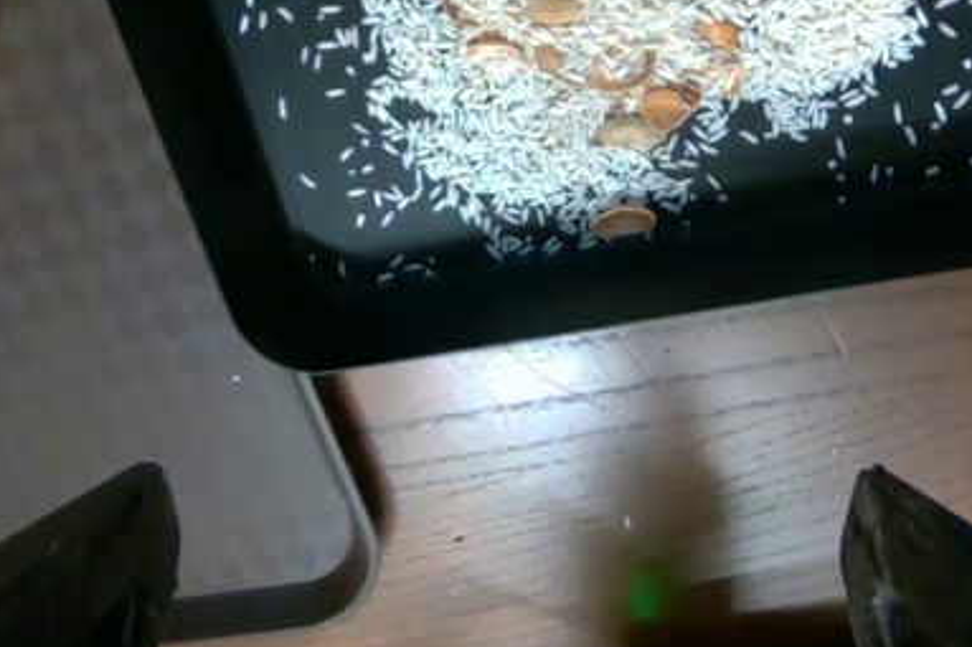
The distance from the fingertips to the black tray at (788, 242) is 19.2 cm.
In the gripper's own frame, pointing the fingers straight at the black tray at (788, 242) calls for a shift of 9.0 cm to the right and 3.8 cm down.
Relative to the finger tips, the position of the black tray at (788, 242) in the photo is higher.
